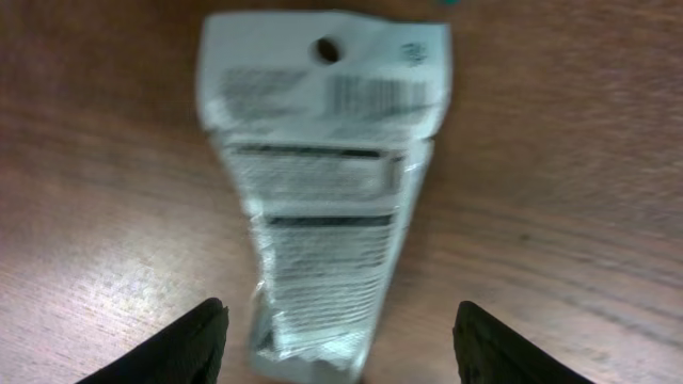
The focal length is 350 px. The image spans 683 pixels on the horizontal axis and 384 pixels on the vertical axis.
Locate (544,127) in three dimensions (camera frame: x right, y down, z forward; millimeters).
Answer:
(69, -21, 115)

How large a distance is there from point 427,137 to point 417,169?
1.1 centimetres

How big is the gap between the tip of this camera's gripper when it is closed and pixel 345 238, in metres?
0.025

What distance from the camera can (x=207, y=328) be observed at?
83 mm

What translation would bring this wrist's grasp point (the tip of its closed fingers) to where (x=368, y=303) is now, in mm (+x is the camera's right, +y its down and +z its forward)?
(11, 4, 23)

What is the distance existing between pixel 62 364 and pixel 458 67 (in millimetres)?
233

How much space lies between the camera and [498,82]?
0.116 metres

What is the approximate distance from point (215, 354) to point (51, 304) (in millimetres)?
140

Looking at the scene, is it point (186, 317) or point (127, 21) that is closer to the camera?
point (186, 317)

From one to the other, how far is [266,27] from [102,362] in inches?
7.03

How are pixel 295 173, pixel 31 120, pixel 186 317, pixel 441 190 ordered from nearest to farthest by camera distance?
pixel 186 317 → pixel 295 173 → pixel 441 190 → pixel 31 120

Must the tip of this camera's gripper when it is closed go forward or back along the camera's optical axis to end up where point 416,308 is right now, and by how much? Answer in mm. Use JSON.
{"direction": "forward", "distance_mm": 40}

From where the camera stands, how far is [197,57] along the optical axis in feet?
0.442

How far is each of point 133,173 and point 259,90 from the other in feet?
0.271

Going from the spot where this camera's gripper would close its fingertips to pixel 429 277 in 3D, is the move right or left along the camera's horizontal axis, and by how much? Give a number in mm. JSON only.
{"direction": "right", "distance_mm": 35}

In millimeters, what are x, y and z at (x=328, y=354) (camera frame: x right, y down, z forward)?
(-4, 63, 133)

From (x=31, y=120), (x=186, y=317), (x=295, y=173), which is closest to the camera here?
(x=186, y=317)

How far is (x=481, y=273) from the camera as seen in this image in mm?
127

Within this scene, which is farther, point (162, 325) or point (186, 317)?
point (162, 325)

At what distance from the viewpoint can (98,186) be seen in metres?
0.154

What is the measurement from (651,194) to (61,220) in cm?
23.8

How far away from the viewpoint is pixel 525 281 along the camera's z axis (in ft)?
0.409

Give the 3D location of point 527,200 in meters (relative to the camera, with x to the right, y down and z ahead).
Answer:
(0.066, 0.003, 0.120)

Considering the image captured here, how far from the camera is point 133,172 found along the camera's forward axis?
0.490 feet

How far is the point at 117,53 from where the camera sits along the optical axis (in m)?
0.142

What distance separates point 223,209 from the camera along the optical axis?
144 mm

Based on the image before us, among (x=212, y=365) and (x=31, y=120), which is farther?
(x=31, y=120)
